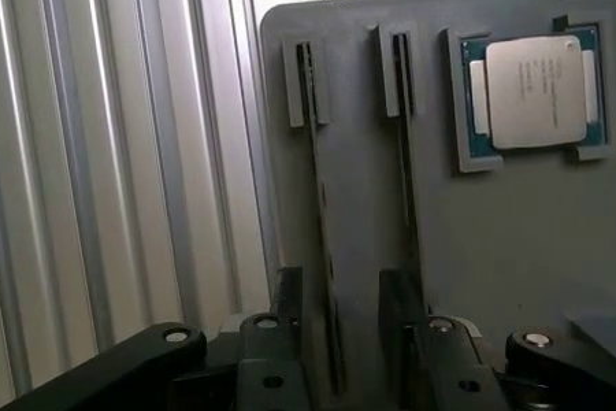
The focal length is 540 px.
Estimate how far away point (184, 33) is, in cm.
23.4
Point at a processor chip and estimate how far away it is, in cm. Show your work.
Pixel: (535, 84)
Edges: (533, 37), (542, 145)
Size in the image = √((542 - 533)² + (145 - 37)²) = 108 px
Real size ≈ 4.2 cm
Depth = focal length × real size / size in the image = 540 × 4.2 / 108 = 21.0 cm
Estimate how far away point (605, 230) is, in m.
0.224
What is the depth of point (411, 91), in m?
0.202
